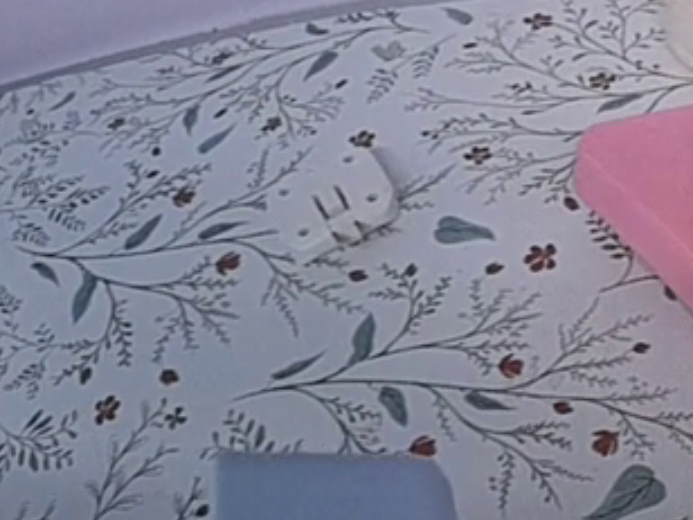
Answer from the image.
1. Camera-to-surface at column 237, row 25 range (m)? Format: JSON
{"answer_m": 0.619}
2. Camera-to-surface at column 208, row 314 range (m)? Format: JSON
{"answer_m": 0.407}
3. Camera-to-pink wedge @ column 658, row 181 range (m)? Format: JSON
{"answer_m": 0.313}
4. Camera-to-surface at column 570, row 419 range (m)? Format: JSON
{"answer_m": 0.306}
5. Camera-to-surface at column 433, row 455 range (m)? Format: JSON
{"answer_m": 0.316}
